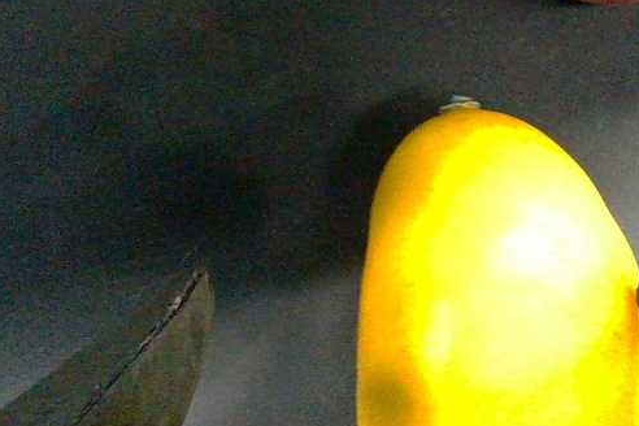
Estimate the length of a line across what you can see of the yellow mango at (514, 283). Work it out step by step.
Actual size ≈ 5.3 cm
Edge pixels: (363, 283), (638, 283)
Size in pixels = 638 - 363 = 275 px
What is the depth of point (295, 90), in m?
0.152
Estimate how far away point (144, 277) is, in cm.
14.3
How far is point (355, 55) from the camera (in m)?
0.154
